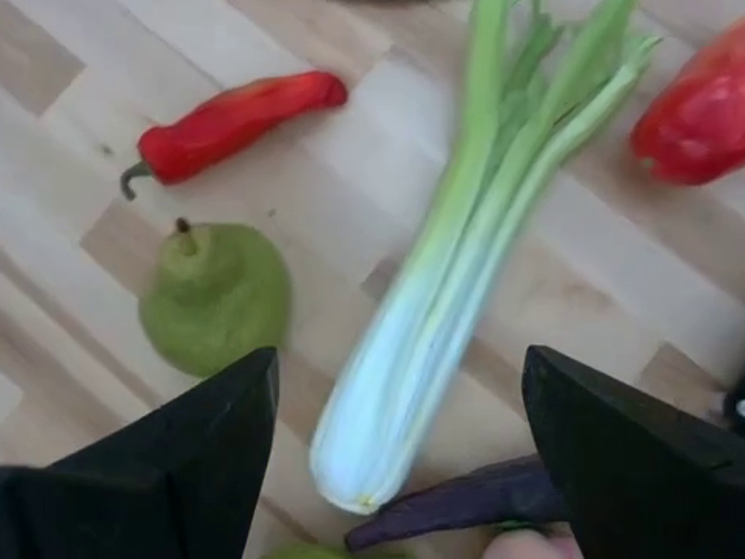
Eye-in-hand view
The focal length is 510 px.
Q: Is my hand nearer to the red pepper located at [187, 146] or to the pear located at [218, 300]?
A: the pear
Q: How much must you move, and which ways, to put your fingers on the purple aubergine located at [508, 491], in centimetres?
A: right 6.9 centimeters, then down 13.9 centimeters, then forward 11.0 centimeters
Q: What's the left-right and up-down distance between where the gripper is pointing and the leek located at [531, 117], in centimetres?
A: right 8.3 centimeters, then up 4.2 centimeters
Q: Given the gripper's current pointing direction, how far ahead of the fingertips is the leek located at [531, 117], in centimetres?
A: 18.5 centimeters
